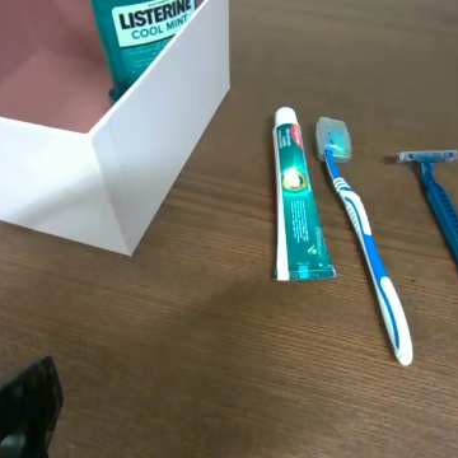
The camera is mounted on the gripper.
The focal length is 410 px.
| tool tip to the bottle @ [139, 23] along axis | 21.3cm |
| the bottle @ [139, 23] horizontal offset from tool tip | 7.6cm to the left |
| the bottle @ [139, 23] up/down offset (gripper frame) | 8.1cm up |
